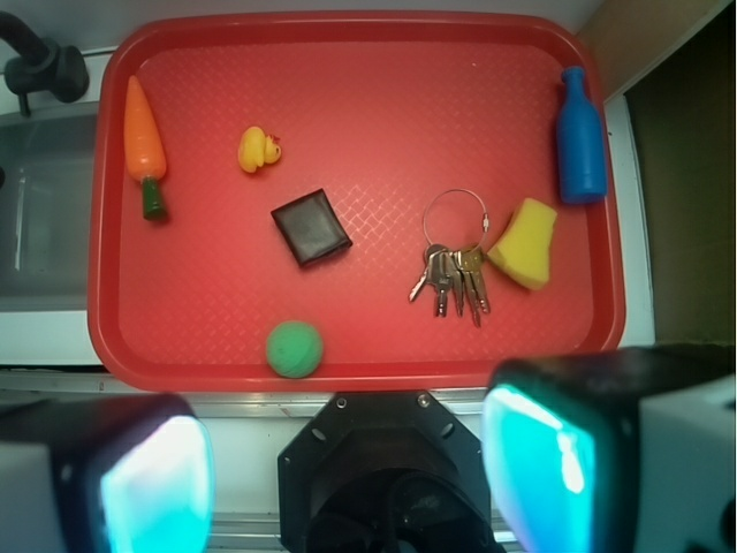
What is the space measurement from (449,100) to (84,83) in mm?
314

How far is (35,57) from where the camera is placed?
262 mm

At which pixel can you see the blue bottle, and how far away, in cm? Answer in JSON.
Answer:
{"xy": [580, 137], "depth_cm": 29.3}

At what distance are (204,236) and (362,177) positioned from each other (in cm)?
13.5

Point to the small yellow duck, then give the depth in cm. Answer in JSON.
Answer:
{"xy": [257, 149], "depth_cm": 29.0}

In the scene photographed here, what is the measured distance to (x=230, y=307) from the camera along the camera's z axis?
0.296 metres

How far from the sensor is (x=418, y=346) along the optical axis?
297 millimetres

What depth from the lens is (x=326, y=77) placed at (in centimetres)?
31.5

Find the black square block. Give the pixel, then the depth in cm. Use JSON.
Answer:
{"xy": [310, 227], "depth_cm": 27.8}

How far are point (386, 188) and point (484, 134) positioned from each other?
0.096 m

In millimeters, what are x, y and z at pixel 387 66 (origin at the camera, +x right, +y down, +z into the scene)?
(32, -184, 317)

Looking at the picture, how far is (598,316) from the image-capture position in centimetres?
30.1

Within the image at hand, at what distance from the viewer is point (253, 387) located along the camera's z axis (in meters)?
0.279

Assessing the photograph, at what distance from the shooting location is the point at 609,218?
29.7 cm

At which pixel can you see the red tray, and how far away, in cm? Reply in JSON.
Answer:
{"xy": [344, 52], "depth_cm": 31.8}

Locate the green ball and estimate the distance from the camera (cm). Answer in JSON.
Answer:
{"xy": [294, 348], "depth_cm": 26.8}

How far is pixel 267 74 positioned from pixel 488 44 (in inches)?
7.70

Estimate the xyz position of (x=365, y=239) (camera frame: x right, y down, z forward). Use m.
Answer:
(0.012, -0.034, 0.303)

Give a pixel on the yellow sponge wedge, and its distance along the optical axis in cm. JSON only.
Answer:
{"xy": [525, 241], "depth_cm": 29.3}

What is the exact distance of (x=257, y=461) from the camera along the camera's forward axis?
294mm
